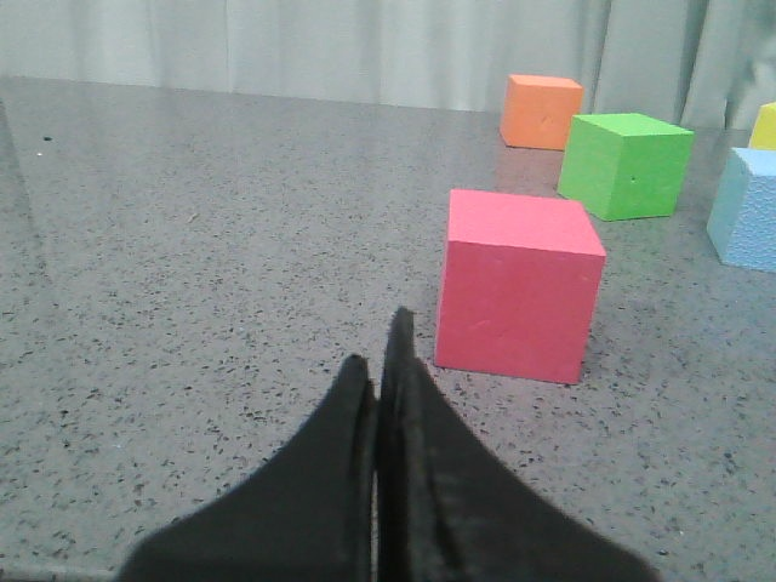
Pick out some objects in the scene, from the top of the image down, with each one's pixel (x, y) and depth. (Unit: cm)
- orange cube: [538, 112], 57.5 cm
- green cube: [618, 166], 40.6 cm
- light blue cube: [741, 224], 35.9 cm
- pink cube: [520, 275], 23.3 cm

